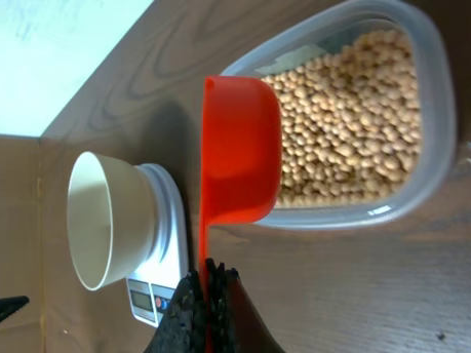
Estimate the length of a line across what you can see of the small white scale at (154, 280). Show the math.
True size ≈ 21.3 cm
Edges: (152, 324), (166, 172)
Size in pixels = √((166 - 152)² + (324 - 172)²) = 153 px
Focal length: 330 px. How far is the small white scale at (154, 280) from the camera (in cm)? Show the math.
Depth = focal length × true size / size in pixels = 330 × 21.3 / 153 = 45.9 cm
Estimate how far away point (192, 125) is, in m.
0.406
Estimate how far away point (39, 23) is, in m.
0.512
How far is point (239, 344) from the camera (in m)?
0.059
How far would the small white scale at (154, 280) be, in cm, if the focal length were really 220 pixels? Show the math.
Depth = focal length × true size / size in pixels = 220 × 21.3 / 153 = 30.6 cm
